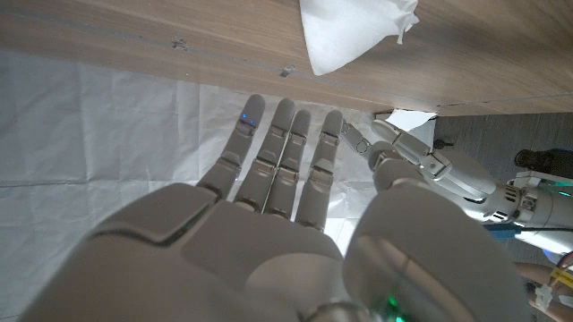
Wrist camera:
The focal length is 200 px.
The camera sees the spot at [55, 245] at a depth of 48 centimeters.
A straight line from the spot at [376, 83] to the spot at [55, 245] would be 81 centimeters long.
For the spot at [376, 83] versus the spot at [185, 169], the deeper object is the spot at [185, 169].
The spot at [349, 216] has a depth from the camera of 72 centimeters.
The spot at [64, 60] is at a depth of 44 centimeters.
